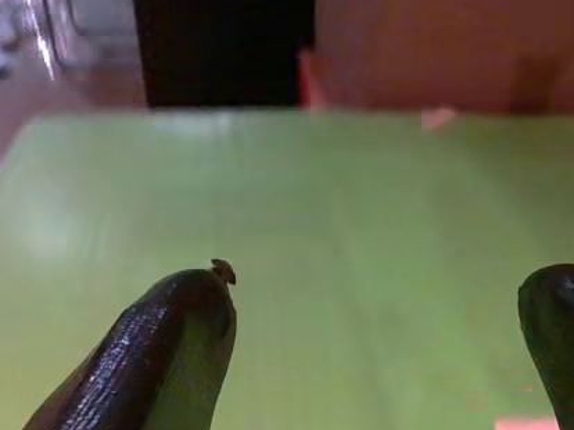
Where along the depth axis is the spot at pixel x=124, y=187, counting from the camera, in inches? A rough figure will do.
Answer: That's 15 in.
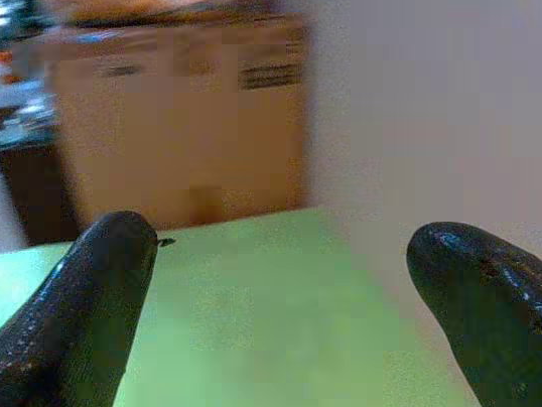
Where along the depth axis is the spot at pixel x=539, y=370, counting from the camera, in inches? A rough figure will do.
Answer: That's 3 in.
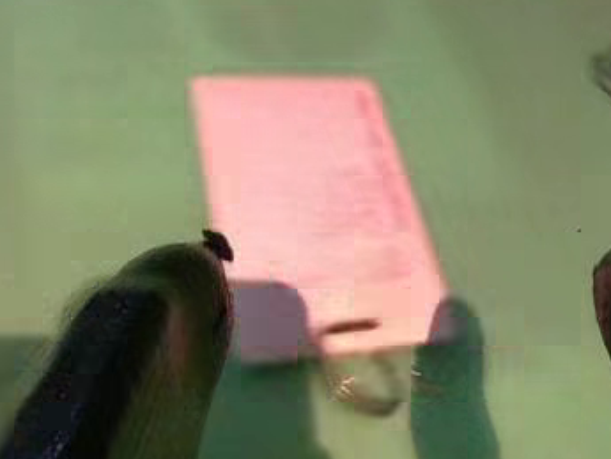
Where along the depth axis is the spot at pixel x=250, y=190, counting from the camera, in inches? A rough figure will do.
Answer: That's 7 in.
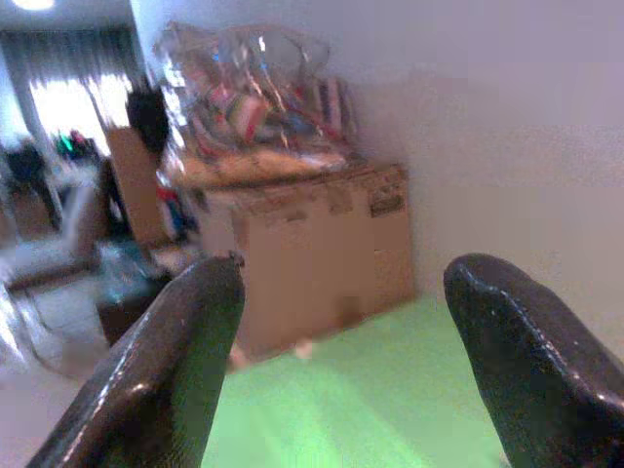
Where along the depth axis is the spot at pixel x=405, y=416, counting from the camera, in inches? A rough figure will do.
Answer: That's 19 in.
